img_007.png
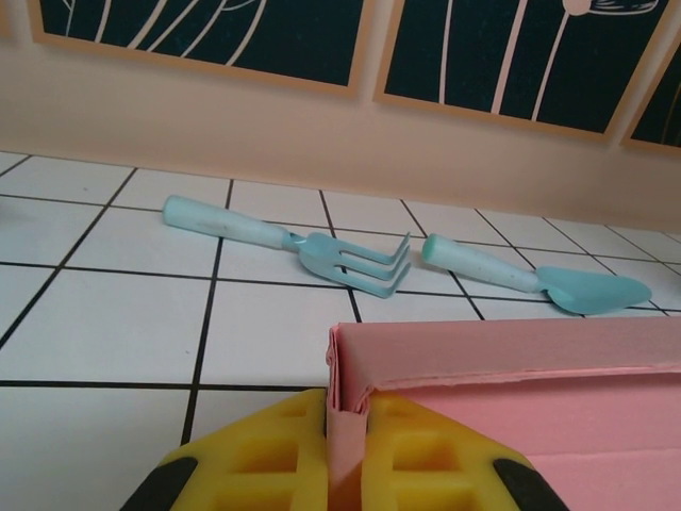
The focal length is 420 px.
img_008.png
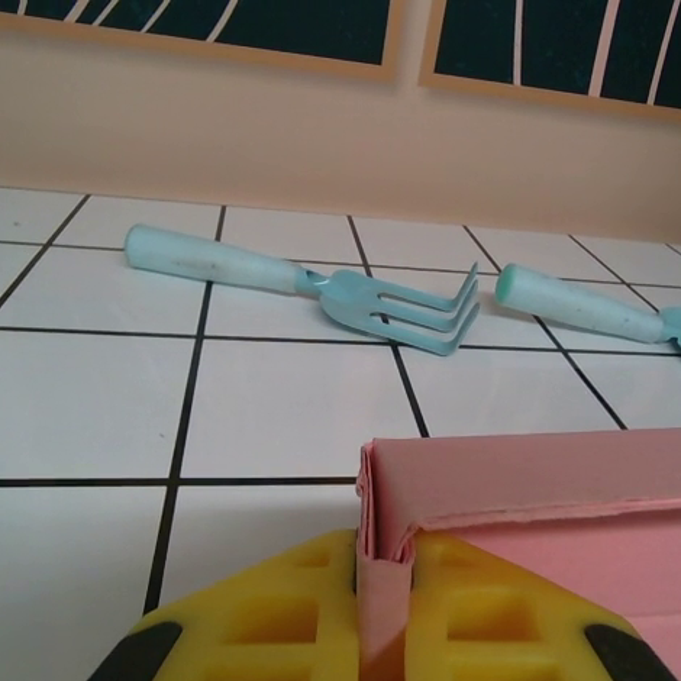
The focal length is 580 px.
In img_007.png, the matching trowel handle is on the right.
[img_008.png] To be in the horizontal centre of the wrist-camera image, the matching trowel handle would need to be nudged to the left.
